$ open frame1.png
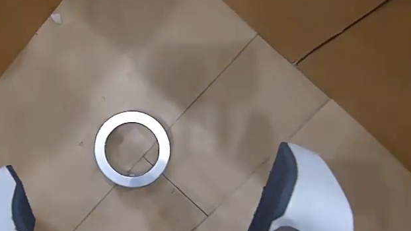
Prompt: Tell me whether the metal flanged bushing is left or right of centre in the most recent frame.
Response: left

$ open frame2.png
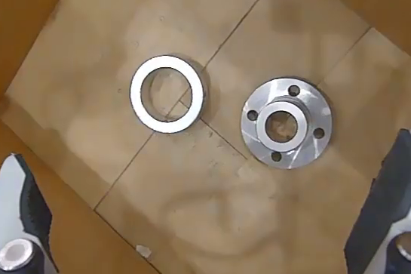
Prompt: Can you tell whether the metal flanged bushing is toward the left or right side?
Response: right

